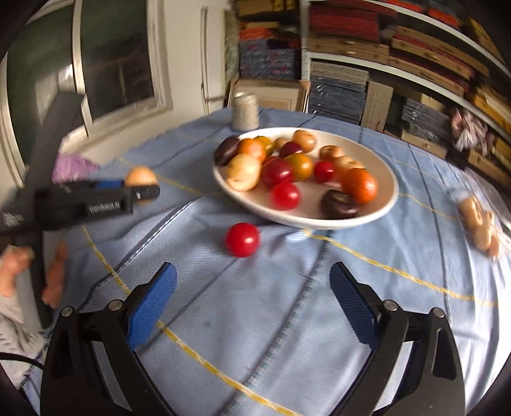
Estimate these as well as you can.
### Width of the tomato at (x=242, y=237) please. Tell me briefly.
Roughly 3.0cm.

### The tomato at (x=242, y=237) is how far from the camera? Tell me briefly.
Roughly 16.5cm from the viewpoint.

